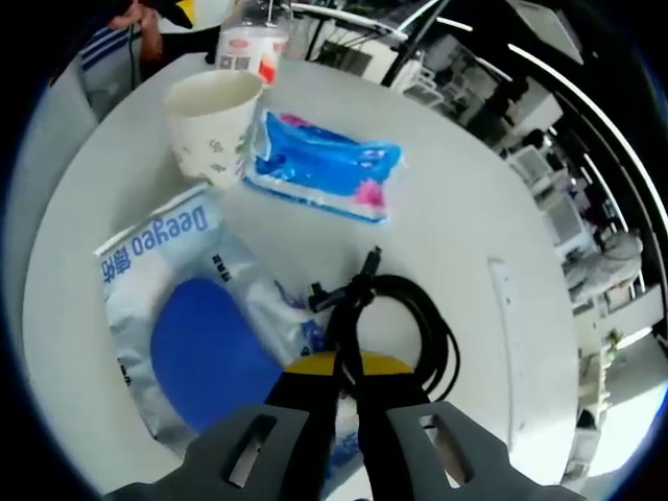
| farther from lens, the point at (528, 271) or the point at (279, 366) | point at (528, 271) |
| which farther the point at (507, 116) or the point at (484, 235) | point at (507, 116) |
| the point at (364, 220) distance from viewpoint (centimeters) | 19.1 |
